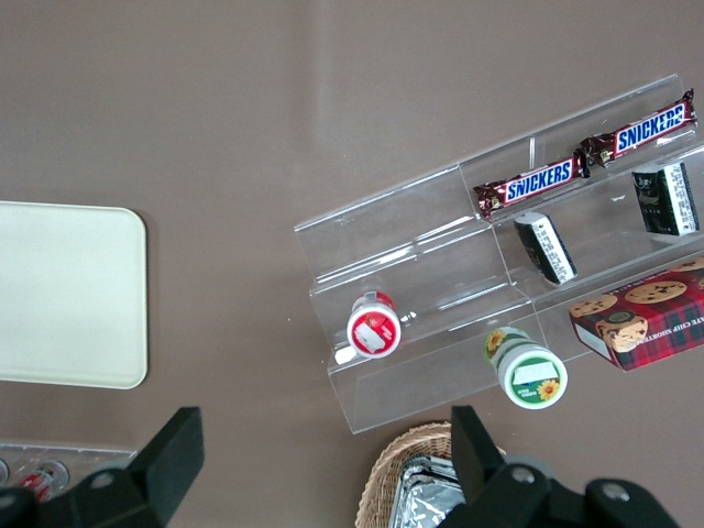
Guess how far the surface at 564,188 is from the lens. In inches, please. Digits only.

19.8

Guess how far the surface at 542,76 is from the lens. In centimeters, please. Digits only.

54.5

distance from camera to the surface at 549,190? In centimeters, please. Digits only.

49.1

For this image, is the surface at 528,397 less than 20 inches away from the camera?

Yes.

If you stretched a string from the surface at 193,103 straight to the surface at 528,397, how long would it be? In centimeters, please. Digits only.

51.6

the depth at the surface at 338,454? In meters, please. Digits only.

0.624

